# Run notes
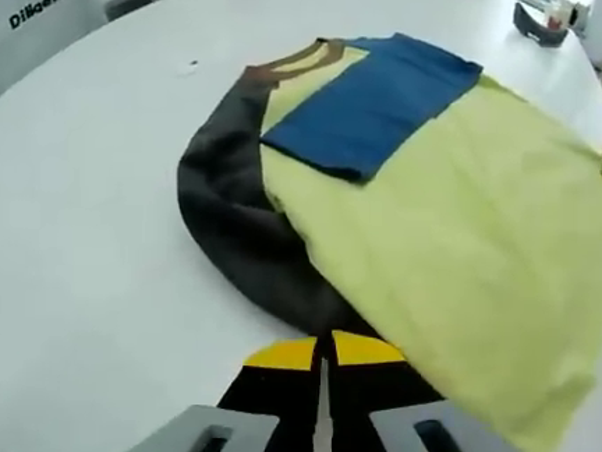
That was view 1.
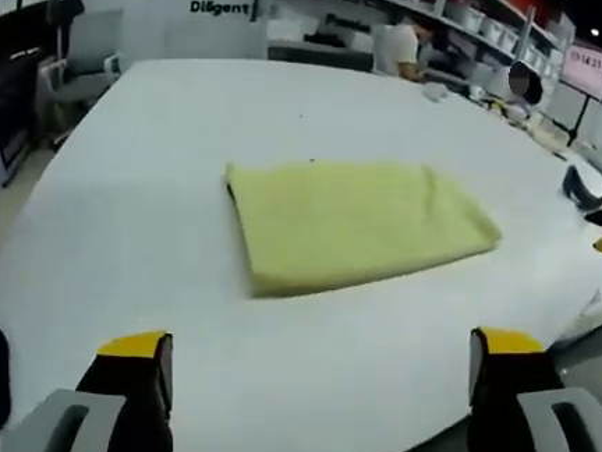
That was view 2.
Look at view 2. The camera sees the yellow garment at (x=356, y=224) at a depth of 361 millimeters.
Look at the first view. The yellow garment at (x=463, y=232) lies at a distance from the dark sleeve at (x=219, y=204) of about 158 millimeters.
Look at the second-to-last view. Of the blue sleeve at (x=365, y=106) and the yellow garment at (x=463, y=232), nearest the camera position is the yellow garment.
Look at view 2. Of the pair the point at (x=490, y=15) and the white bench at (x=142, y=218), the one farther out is the point at (x=490, y=15).
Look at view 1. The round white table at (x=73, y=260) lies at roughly 176 millimeters from the camera.
